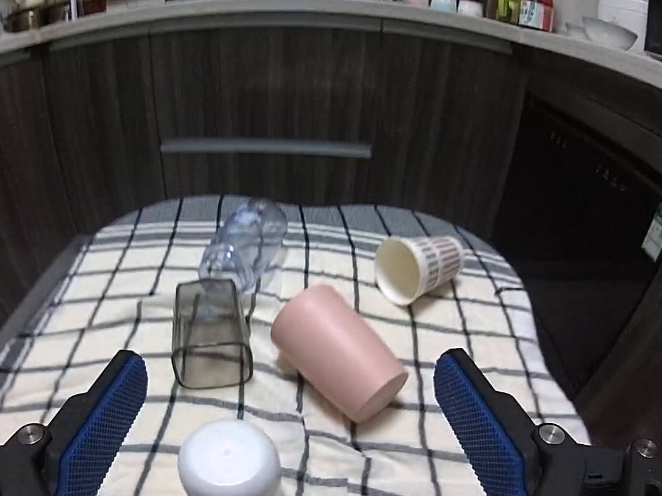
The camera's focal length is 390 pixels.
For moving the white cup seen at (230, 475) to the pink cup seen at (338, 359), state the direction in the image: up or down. Up.
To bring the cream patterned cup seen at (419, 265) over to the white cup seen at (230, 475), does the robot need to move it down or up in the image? Down.
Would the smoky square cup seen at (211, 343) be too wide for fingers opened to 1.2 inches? Yes.
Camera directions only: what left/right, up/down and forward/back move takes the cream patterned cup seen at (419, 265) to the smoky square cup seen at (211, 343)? 7.6 inches to the left; 2.2 inches down; 3.3 inches back.
